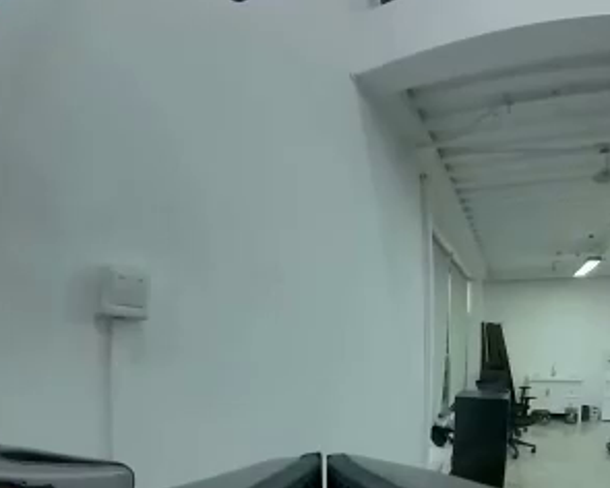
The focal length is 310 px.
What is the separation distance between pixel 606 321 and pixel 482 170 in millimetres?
4271

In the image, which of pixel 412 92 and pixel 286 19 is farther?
pixel 412 92

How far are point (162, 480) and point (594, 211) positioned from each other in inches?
159.98

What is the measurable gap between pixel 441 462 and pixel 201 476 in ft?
8.37

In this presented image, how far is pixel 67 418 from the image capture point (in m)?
0.38

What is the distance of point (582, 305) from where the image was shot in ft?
13.48

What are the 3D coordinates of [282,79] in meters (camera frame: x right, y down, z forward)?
(-0.076, -0.532, 0.977)

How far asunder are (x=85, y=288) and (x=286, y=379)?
0.55m

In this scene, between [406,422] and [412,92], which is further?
[412,92]

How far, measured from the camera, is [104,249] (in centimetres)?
49.0

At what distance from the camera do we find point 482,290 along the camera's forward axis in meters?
5.08

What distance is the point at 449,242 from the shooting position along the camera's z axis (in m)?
3.31

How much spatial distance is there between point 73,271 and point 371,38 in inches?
61.44

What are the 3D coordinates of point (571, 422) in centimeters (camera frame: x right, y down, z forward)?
(453.3, 285.3, 362.0)

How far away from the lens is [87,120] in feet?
1.63

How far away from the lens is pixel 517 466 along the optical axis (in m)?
2.46

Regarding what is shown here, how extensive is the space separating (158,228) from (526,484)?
3.63 m

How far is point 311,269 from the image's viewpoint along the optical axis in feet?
3.14

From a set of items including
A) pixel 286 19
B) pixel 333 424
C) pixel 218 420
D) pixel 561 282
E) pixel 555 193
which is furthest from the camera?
pixel 561 282

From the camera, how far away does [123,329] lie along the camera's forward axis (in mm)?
485

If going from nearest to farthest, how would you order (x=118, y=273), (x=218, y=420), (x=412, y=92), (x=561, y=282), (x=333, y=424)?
(x=118, y=273), (x=218, y=420), (x=333, y=424), (x=412, y=92), (x=561, y=282)

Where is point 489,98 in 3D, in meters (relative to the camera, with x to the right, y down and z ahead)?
(1.080, -0.916, 1.662)

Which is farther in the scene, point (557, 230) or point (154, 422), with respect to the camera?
point (557, 230)
